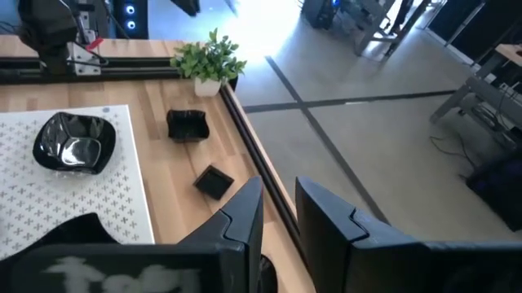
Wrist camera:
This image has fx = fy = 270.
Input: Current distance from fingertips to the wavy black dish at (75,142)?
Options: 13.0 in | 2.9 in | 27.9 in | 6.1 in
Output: 13.0 in
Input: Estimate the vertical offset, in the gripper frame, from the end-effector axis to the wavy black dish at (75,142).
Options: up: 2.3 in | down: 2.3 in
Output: down: 2.3 in
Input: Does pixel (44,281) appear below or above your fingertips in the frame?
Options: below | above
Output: below
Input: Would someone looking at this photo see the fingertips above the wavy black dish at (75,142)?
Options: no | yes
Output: no
